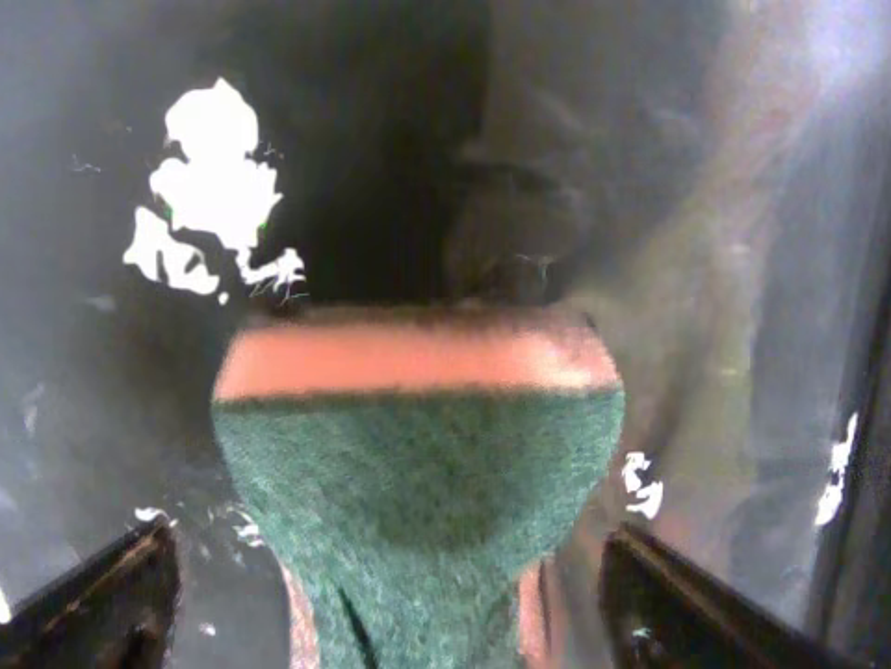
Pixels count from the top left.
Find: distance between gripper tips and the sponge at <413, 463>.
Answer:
0.026m
